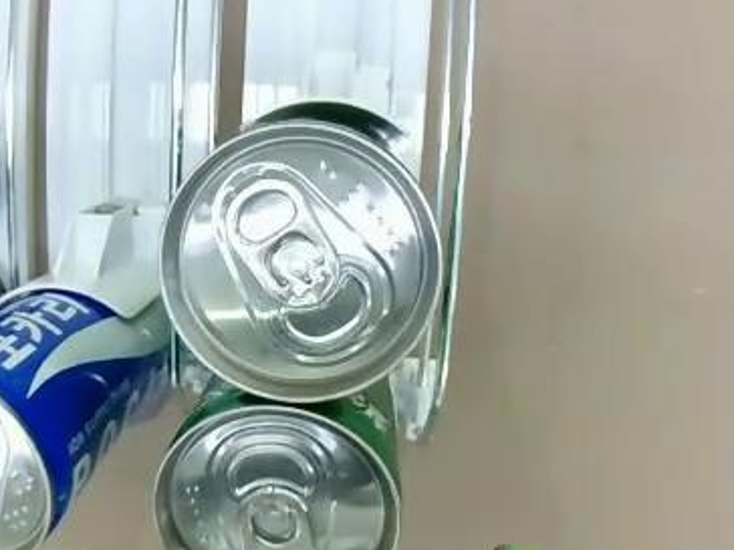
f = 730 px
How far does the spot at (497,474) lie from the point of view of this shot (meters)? About 0.295 m from the camera.
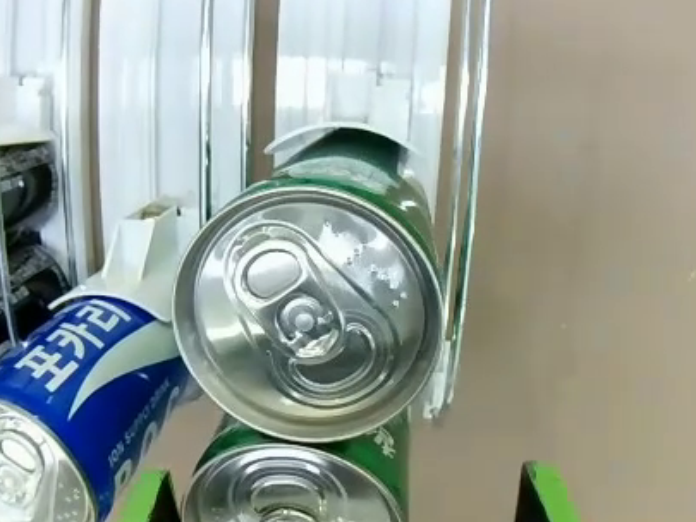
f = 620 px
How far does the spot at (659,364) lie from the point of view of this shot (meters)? About 0.261 m from the camera.
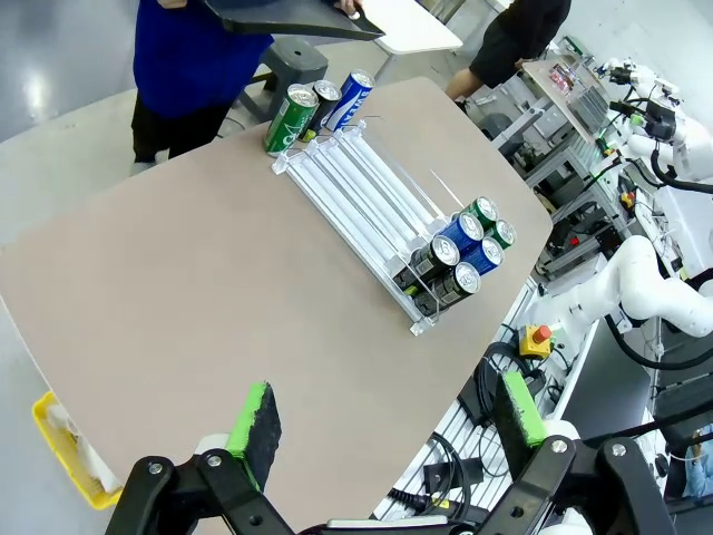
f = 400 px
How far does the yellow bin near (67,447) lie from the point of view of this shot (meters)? About 0.951 m from the camera.
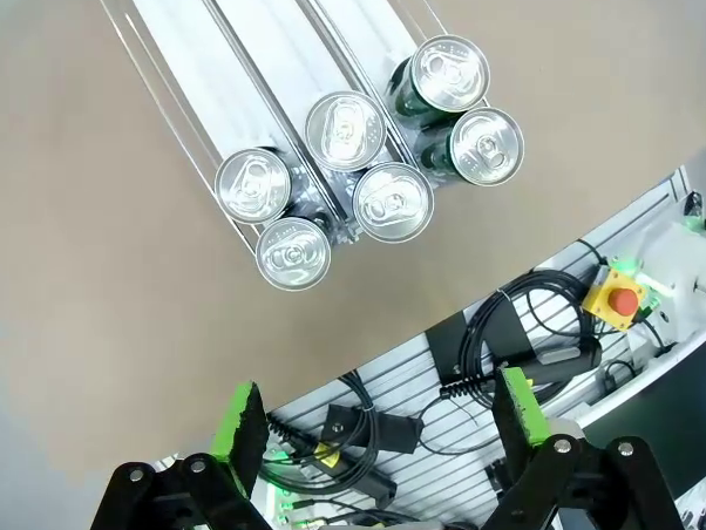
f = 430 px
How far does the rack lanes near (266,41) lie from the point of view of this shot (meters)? About 0.358 m from the camera.
